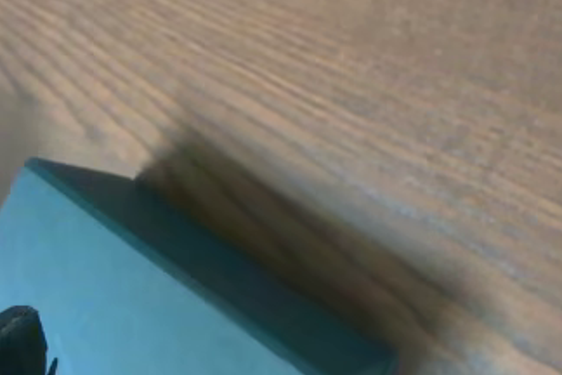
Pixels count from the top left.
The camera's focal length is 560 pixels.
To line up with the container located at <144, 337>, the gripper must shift left.
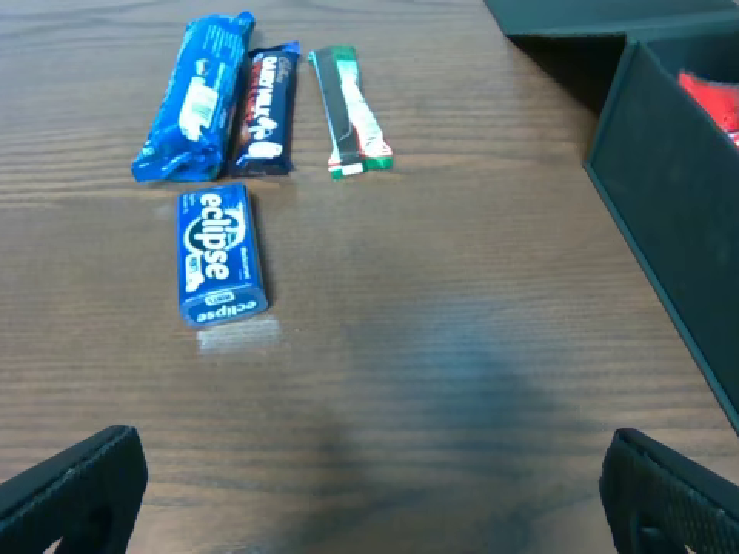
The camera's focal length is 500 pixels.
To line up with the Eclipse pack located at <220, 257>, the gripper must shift left.
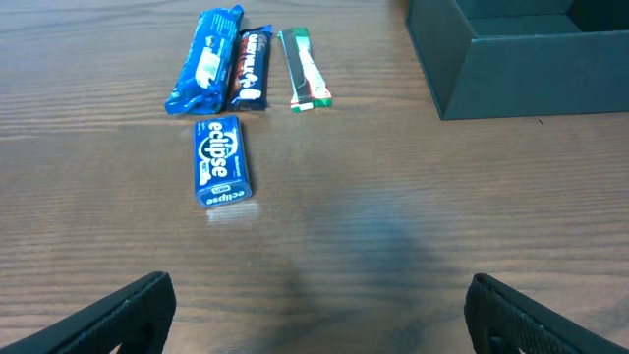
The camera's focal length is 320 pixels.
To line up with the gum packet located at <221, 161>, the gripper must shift left.
